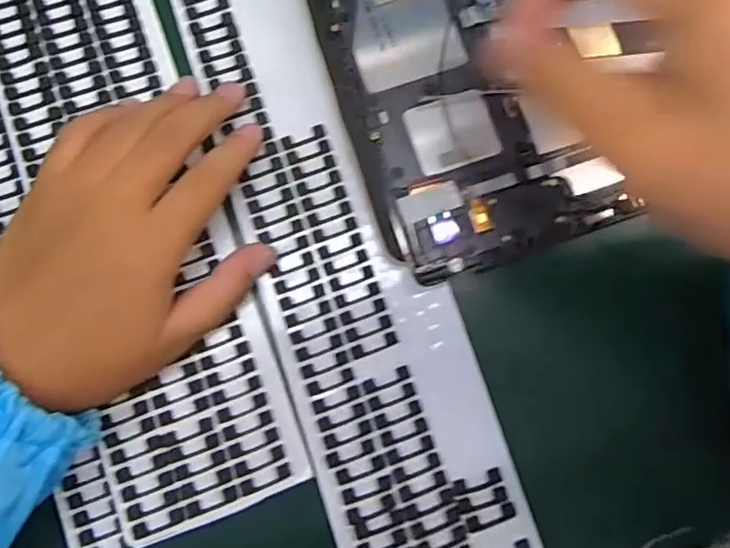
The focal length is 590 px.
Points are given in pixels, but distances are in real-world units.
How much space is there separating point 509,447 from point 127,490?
146 mm

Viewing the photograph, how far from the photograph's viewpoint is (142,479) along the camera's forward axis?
0.239 metres

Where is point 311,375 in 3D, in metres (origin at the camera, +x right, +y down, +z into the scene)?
(-0.021, 0.038, 0.242)

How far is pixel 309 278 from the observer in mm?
243

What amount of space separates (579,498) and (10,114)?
27.6 centimetres

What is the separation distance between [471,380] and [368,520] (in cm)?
6.5

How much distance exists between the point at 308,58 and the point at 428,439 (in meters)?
0.163

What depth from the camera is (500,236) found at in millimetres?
219

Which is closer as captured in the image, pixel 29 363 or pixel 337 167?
pixel 29 363

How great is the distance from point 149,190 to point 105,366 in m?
0.061

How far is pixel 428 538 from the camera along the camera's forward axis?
0.788 ft

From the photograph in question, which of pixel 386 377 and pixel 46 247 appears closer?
pixel 46 247

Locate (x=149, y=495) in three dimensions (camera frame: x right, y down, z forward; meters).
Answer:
(-0.081, 0.081, 0.239)

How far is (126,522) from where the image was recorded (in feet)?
0.781

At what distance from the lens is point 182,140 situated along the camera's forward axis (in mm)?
220

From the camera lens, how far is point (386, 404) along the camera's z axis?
0.793 ft

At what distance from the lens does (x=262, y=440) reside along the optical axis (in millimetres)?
240

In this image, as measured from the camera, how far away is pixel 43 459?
0.678 feet

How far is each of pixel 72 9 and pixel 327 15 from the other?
0.113 metres

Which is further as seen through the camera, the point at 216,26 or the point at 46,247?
the point at 216,26

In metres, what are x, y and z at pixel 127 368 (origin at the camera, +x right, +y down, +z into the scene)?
(-0.081, 0.031, 0.212)
